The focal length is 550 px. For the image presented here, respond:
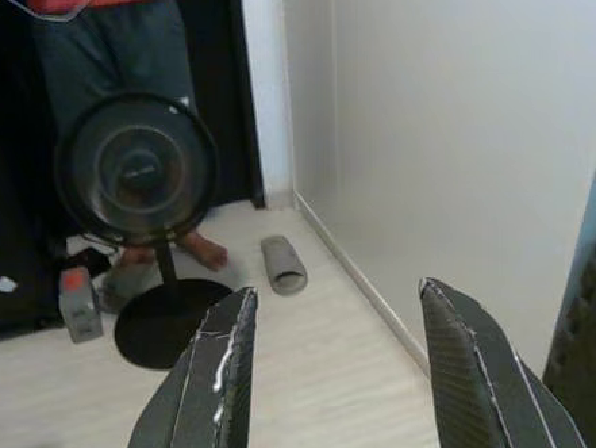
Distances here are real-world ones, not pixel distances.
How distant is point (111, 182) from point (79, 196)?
2.88 inches

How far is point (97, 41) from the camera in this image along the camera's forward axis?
1283mm

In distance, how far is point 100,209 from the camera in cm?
118.4

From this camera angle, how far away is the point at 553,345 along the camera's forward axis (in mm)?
788

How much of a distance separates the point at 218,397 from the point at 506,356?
0.143 ft

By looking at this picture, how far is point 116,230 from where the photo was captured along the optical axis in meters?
1.206

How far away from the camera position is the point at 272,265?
1.562 m

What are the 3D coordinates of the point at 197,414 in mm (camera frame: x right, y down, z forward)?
(-14, 26, 76)

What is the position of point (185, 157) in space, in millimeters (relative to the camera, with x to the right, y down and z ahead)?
(-247, -146, 1208)

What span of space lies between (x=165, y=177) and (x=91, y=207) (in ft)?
0.552

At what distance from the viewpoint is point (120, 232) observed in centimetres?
121.0

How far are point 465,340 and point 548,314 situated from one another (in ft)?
2.573

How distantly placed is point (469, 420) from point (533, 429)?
11 mm

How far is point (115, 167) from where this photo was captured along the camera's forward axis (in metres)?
1.174

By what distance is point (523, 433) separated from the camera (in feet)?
0.235

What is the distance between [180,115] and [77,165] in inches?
9.40

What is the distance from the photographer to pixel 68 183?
115.4cm

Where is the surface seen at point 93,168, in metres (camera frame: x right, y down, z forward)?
(-0.432, -0.118, 1.163)
